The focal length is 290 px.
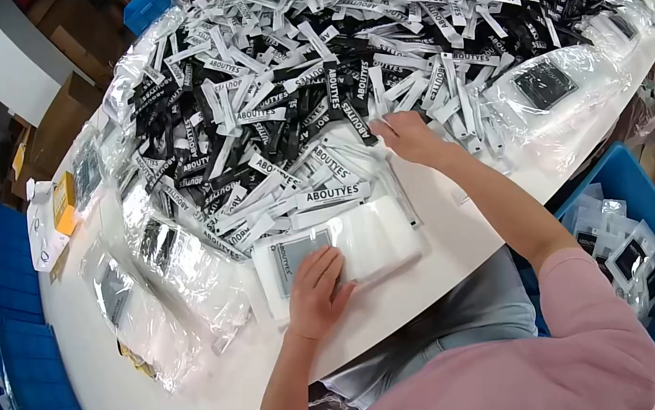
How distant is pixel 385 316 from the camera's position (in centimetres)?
40.7

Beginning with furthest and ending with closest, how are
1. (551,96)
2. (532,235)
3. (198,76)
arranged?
(198,76), (551,96), (532,235)

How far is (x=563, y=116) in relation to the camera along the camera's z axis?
0.35 meters

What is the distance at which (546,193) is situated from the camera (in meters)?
0.38

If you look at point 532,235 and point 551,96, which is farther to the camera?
point 551,96

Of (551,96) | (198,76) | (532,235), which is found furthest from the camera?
(198,76)

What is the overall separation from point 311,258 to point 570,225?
67.9 cm

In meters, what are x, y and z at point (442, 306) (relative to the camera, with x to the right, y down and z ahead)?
(0.229, 0.212, 0.534)

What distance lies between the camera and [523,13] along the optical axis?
380 millimetres

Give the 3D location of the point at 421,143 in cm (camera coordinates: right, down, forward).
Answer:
(12.8, -8.5, 37.8)

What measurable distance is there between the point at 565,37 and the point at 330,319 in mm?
701

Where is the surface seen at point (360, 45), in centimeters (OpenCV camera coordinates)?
(5.9, -32.4, 52.6)

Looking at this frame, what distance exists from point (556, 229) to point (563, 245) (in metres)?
0.02

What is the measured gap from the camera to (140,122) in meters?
0.54

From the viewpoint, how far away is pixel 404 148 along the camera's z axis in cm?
39.3

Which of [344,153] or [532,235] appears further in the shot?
[344,153]

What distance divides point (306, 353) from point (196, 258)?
24.8cm

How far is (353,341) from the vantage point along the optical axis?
0.41 meters

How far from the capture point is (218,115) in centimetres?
54.9

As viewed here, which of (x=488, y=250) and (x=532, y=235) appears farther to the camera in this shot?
(x=488, y=250)

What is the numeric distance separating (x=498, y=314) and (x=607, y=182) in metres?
0.55

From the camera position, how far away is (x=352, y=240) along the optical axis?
16.54 inches

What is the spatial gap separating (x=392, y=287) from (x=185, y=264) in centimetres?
35.6
